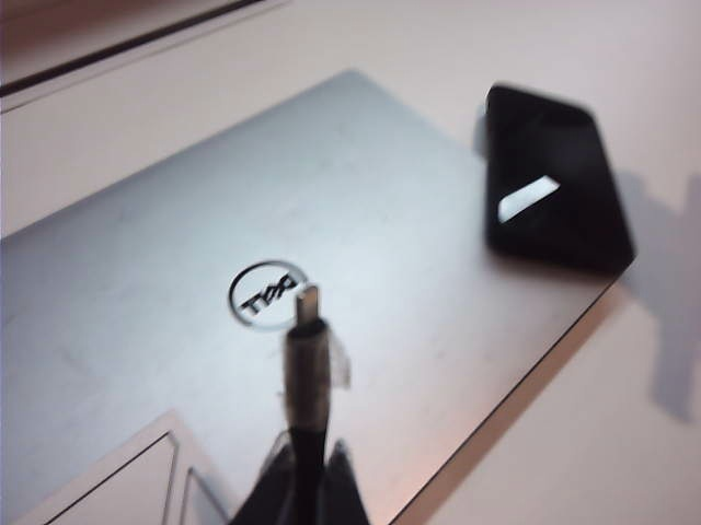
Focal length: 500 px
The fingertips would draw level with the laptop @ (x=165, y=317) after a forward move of 128 millimetres.
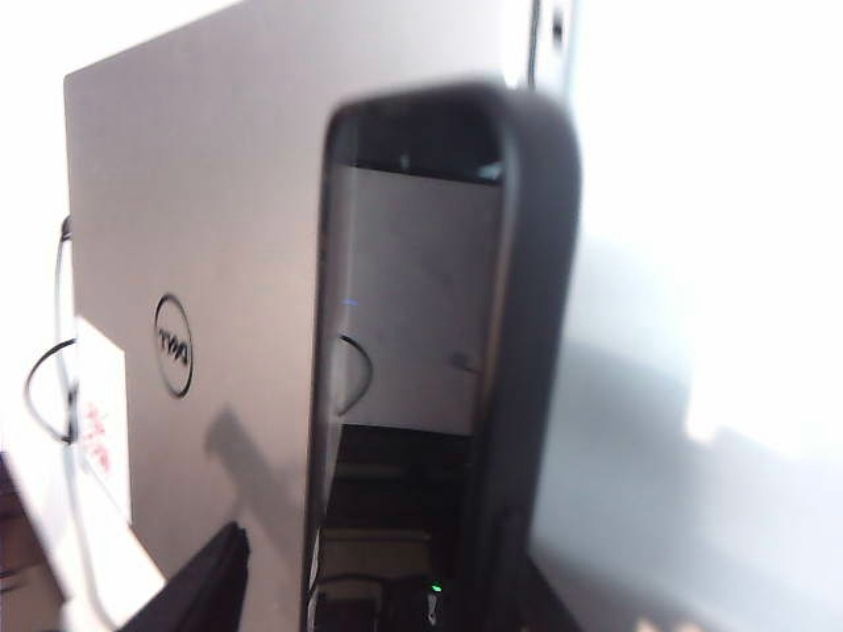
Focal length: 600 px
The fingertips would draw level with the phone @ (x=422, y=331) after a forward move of 44 millimetres.
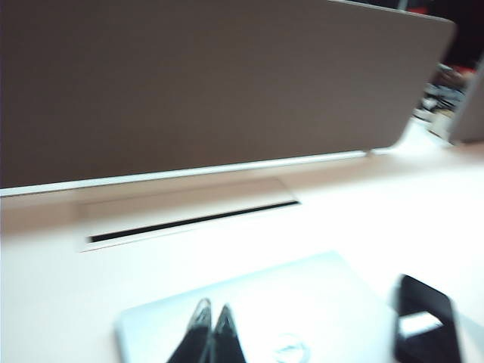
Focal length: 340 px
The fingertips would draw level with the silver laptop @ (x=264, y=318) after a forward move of 214 millimetres.
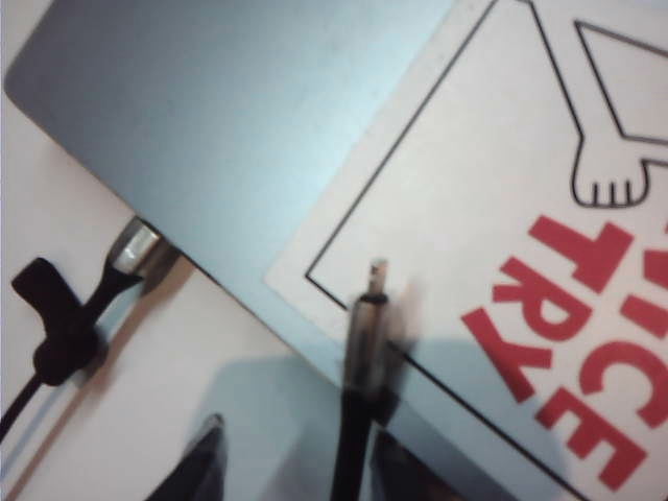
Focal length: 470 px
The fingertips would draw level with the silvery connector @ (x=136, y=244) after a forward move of 54 millimetres.
